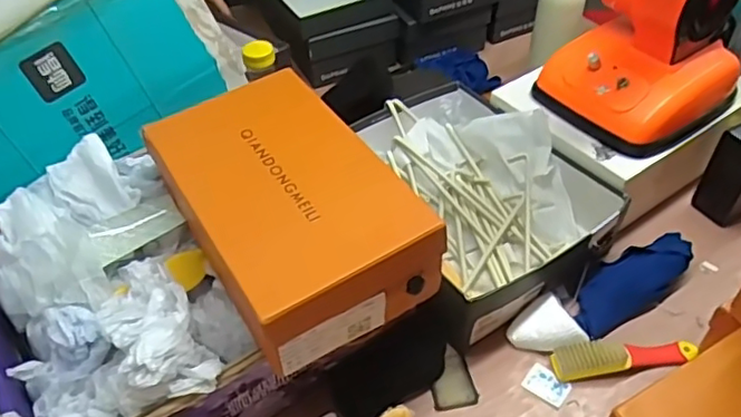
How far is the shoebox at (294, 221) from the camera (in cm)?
61.9
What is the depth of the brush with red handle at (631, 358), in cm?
70.3
